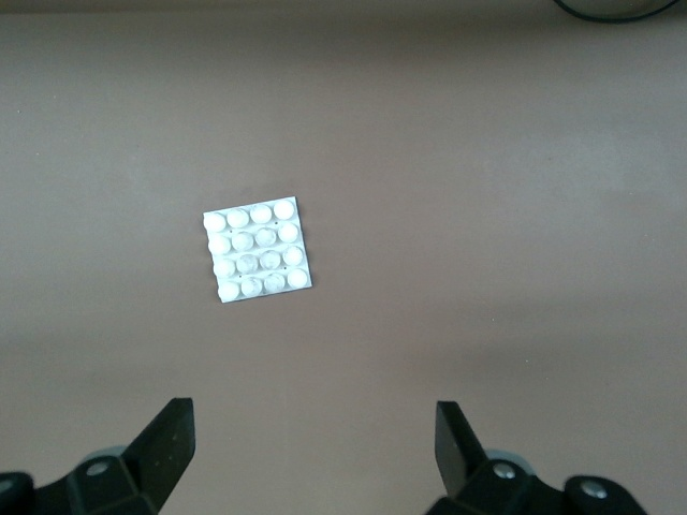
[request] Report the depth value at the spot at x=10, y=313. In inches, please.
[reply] 22.9
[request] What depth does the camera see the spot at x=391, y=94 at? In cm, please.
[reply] 56.7
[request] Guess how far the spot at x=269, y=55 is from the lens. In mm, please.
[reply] 560
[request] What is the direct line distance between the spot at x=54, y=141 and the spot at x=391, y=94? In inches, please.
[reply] 18.4
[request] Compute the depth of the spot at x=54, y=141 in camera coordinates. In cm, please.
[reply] 56.4
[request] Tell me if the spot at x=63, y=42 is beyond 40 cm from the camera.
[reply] Yes
